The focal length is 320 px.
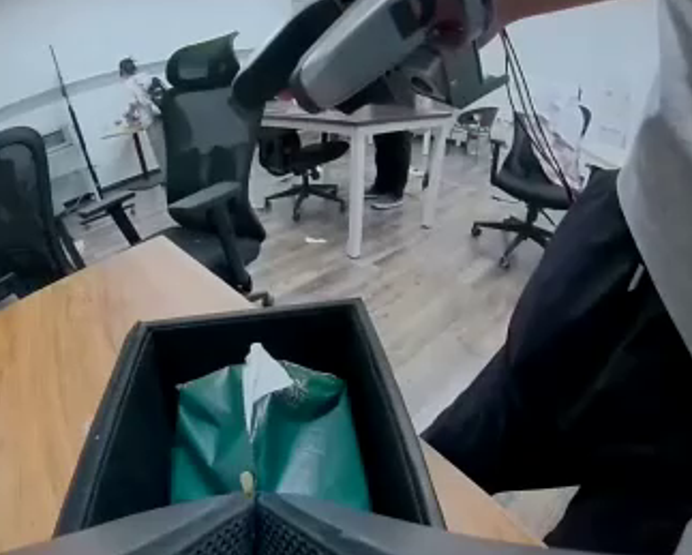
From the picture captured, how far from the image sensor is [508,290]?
5.776 feet

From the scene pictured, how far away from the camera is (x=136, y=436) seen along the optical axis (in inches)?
4.57

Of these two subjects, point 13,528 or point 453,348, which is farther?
point 453,348

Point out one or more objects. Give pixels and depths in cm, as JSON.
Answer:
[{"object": "green tissue pack", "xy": [281, 433], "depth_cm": 12.4}]

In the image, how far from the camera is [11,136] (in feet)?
1.454

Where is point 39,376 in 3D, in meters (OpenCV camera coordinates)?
(-0.296, 0.091, 0.214)

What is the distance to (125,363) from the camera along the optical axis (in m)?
0.130

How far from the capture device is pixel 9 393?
19.0 cm

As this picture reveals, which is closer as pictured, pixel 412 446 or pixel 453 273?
pixel 412 446

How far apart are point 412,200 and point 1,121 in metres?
4.319

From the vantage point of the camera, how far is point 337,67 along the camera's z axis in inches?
5.88

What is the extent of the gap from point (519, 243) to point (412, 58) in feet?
6.758

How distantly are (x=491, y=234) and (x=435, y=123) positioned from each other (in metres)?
0.837

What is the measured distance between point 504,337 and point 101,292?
154.1 centimetres

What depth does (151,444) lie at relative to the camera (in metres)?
0.128

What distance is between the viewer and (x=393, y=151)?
252.5 centimetres

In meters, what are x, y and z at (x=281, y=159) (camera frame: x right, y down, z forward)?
(-0.424, -0.850, 2.255)

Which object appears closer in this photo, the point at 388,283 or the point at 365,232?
the point at 388,283
